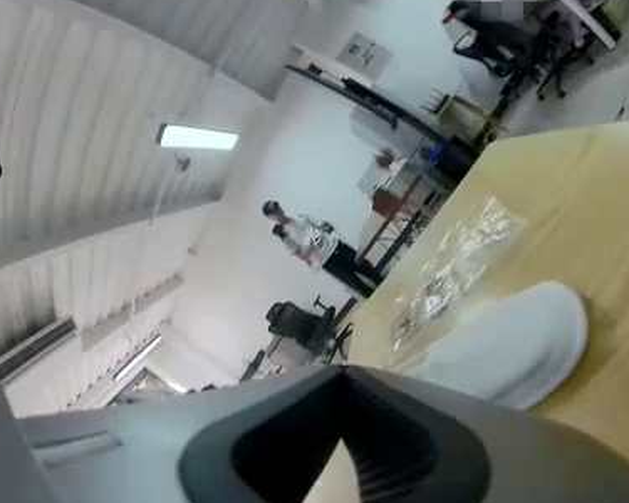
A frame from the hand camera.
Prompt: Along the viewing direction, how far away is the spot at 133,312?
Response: 3.40 metres

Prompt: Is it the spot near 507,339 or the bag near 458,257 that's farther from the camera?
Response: the bag

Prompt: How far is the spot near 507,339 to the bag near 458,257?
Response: 0.23 metres

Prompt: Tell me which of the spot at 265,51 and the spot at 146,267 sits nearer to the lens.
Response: the spot at 265,51

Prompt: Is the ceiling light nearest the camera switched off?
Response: No, the ceiling light is on.

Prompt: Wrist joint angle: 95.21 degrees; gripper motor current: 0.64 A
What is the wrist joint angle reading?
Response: The wrist joint angle reads 95.21 degrees.

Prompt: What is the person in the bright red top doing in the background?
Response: The person's top is white, not red.

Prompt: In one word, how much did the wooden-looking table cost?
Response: Unknown

